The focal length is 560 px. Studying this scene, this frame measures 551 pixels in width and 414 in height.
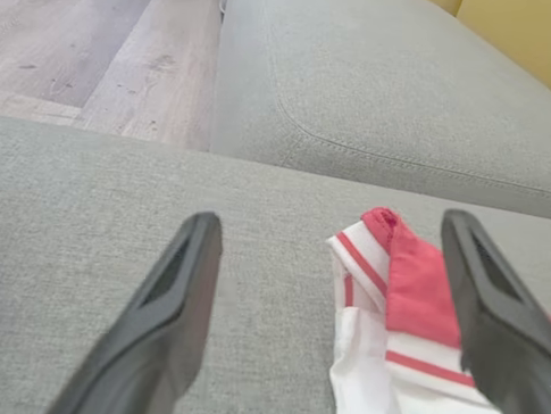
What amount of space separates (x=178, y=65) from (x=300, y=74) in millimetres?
934

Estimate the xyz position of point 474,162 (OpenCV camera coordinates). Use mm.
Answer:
(207, -47, 561)

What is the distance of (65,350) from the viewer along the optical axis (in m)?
0.194

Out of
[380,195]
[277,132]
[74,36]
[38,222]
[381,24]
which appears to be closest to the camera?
[38,222]

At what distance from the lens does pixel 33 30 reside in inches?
56.43

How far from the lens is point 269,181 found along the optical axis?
348 millimetres

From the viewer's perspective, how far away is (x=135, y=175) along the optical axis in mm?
307

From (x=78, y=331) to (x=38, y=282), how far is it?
30 millimetres

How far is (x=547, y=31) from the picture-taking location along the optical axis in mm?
1081

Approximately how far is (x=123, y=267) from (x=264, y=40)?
0.600 metres

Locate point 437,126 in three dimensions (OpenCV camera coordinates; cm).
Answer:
(17.5, -8.7, 58.3)

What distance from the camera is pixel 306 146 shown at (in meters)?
0.536

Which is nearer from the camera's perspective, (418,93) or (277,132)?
(277,132)

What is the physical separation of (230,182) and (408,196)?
135 millimetres

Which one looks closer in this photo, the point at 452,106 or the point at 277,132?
the point at 277,132

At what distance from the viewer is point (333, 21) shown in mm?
823

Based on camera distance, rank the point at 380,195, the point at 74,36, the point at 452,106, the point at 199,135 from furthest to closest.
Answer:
the point at 74,36 > the point at 199,135 > the point at 452,106 > the point at 380,195

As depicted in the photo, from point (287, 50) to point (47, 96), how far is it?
65.6 cm

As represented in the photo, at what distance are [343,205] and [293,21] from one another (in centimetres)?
54.6

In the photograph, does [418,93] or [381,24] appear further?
[381,24]

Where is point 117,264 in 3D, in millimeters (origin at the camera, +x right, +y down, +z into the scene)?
(-64, 23, 236)

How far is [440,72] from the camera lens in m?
0.716

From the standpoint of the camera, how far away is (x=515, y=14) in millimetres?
1218
